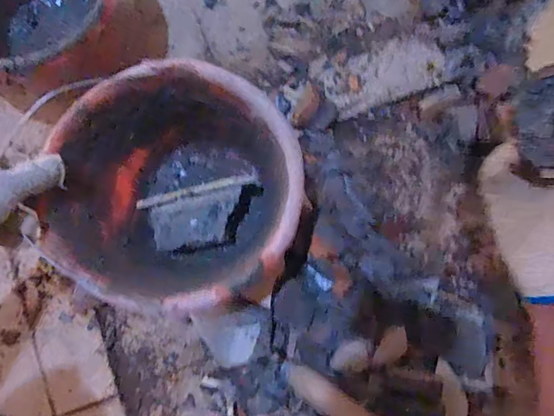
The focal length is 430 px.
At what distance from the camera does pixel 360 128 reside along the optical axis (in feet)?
1.923

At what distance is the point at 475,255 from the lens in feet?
1.810

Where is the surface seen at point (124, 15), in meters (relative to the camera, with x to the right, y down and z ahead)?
(-0.216, -0.273, 0.613)

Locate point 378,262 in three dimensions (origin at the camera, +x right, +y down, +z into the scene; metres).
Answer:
(0.127, 0.068, 0.541)

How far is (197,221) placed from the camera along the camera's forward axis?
49.5 cm

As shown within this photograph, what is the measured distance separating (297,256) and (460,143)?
0.264m

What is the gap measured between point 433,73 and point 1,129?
1.957 ft

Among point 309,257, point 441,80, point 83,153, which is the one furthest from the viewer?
point 441,80

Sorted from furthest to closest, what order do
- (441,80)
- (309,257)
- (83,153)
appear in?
(441,80) > (309,257) > (83,153)

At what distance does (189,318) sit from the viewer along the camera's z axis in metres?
0.547

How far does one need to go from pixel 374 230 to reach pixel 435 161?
0.130 meters

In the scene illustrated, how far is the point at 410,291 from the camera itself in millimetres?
531

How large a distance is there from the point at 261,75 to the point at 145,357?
0.396m

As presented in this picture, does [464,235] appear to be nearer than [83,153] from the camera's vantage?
No

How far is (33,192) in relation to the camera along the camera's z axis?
39.3 cm

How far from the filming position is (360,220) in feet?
1.782

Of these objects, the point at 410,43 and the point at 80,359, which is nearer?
the point at 80,359

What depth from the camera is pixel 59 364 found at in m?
0.529

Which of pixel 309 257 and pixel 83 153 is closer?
pixel 83 153

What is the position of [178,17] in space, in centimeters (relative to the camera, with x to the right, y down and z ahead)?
(-14.0, -27.1, 61.5)

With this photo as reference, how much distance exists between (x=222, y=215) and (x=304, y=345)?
18.9 centimetres

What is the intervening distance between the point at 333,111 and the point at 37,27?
0.428m

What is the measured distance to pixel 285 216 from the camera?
0.395 m
